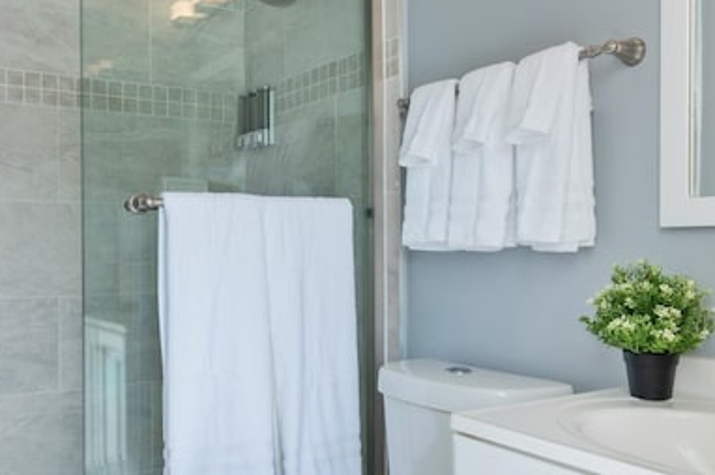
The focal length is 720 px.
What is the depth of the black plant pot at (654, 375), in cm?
123.8
